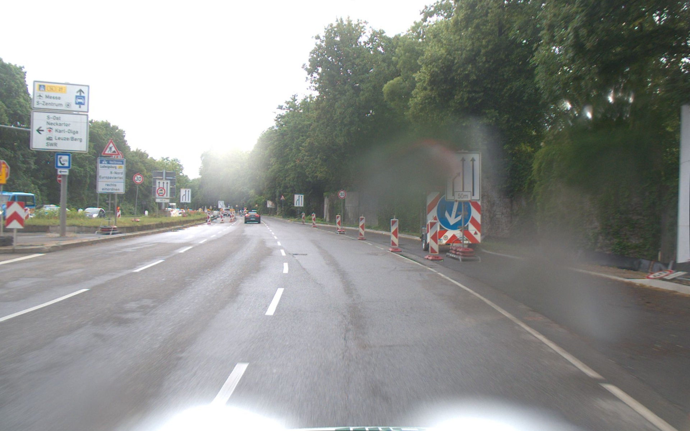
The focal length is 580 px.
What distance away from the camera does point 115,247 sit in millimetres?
20309

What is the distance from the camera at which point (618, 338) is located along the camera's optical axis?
23.2 feet

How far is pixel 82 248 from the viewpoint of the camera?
1948cm

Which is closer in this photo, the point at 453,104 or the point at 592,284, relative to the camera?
the point at 592,284

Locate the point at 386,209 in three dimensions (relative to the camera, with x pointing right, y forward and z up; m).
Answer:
(3.18, 52.16, 0.18)

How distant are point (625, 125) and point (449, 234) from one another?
8.54 metres

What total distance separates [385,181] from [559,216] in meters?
37.5

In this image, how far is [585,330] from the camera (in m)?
7.49

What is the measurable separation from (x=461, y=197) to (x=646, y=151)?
21.3ft

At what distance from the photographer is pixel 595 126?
78.1ft

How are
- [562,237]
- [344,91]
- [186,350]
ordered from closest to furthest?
[186,350] → [562,237] → [344,91]

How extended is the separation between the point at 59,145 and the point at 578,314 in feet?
70.2

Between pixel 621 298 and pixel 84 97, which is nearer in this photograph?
pixel 621 298

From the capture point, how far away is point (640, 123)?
66.1ft

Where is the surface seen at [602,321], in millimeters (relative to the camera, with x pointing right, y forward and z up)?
(3479, 8019, -1451)

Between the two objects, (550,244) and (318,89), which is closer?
(550,244)

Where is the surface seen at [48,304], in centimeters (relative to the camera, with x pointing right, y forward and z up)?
(-459, 882, -134)

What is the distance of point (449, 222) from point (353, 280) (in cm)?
1118

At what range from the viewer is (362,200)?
61.6 metres

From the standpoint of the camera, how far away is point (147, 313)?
838 centimetres

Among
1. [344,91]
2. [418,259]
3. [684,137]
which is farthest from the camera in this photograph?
[344,91]

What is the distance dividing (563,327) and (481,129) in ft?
68.8

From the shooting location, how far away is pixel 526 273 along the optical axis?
14756 mm
